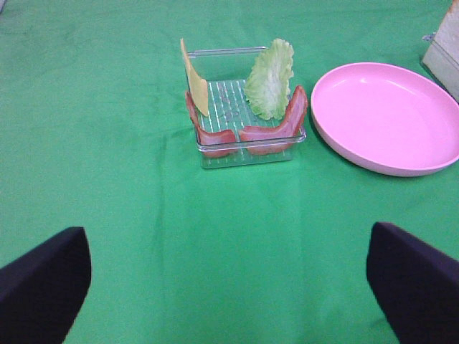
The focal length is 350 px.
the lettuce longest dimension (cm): 10.9
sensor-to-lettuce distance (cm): 49.3
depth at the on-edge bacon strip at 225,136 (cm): 44.0
